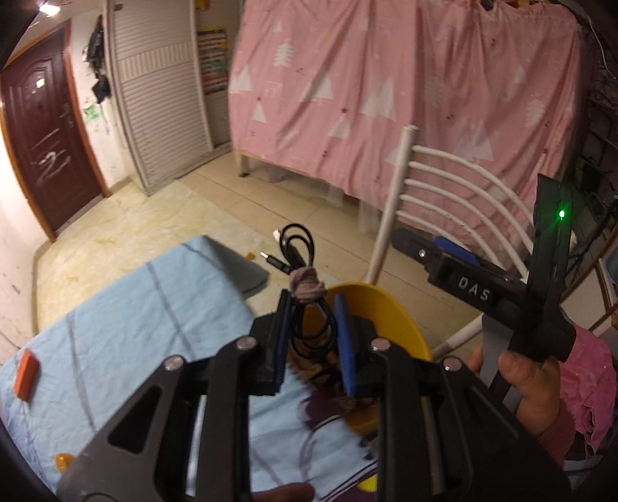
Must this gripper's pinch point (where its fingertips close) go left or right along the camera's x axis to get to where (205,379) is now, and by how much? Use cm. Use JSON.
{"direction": "left", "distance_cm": 3.6}

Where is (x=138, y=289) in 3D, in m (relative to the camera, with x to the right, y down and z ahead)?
(-0.216, 0.057, 0.234)

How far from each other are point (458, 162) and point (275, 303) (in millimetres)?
945

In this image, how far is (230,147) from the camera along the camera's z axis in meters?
2.214

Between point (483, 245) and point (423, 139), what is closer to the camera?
point (483, 245)

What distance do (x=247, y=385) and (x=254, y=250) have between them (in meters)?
1.273

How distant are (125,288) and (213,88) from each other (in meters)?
2.236

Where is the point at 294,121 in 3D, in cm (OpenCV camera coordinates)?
(-10.8, -72.2, 127.3)

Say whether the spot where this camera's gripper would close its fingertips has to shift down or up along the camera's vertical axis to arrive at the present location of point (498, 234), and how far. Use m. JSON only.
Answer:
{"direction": "up", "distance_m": 0.050}

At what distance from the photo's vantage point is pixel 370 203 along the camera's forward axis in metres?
1.227

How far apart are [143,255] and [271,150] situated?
3.593 ft

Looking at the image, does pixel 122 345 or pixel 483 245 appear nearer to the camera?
pixel 122 345

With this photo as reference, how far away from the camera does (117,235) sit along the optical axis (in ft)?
4.513

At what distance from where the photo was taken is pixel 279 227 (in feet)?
4.705

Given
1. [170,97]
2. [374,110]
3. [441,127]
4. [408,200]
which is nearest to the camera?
[408,200]

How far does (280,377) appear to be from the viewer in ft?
0.235

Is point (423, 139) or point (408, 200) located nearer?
point (408, 200)

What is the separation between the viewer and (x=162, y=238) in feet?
4.458

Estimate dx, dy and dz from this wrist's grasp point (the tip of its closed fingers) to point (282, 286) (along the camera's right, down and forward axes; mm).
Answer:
(-143, 171, 1006)

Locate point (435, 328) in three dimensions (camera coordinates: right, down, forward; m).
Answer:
(0.577, 0.392, 0.958)

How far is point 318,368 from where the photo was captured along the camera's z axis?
1.490 ft

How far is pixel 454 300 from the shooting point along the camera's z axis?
105.3 cm

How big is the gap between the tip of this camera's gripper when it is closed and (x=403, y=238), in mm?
97

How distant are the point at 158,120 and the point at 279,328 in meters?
2.122

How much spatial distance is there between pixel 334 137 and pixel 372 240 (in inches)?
24.54

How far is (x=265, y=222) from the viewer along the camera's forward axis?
4.826 feet

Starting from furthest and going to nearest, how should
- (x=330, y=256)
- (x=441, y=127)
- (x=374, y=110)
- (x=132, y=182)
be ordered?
(x=132, y=182) > (x=330, y=256) > (x=374, y=110) > (x=441, y=127)
